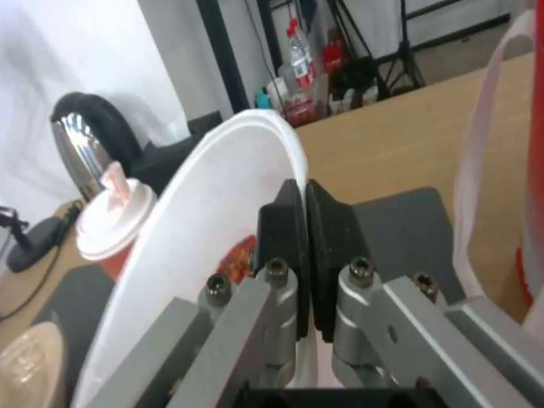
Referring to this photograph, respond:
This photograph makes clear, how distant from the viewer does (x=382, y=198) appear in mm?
463

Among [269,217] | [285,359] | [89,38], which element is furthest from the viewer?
[89,38]

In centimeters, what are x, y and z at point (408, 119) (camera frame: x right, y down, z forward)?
(27.5, -12.7, 56.8)

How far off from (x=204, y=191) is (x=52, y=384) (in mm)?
396

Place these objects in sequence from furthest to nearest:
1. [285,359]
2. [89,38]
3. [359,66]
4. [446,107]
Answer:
[359,66]
[89,38]
[446,107]
[285,359]

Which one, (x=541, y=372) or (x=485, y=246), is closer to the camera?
(x=541, y=372)

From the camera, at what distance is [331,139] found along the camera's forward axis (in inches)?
24.68

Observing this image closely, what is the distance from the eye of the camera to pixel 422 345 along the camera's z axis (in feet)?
0.217

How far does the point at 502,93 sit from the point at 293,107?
609mm

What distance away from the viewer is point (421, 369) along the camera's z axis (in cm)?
6.7

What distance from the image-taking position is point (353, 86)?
2089 millimetres

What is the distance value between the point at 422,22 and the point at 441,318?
9.264 feet

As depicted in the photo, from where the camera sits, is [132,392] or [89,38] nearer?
[132,392]

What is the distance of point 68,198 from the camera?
0.985m

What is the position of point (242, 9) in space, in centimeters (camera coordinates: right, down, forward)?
(-12.0, -59.8, 116.1)

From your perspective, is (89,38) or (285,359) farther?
(89,38)

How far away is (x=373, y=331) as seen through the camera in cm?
8.3

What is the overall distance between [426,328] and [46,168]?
116.6 centimetres

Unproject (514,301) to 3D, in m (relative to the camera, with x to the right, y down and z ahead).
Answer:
(0.265, 0.080, 0.304)

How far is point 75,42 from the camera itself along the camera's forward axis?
69.0 cm

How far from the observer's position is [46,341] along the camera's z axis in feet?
1.474

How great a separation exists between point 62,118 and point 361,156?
66.6 centimetres

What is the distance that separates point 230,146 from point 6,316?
78.2 centimetres
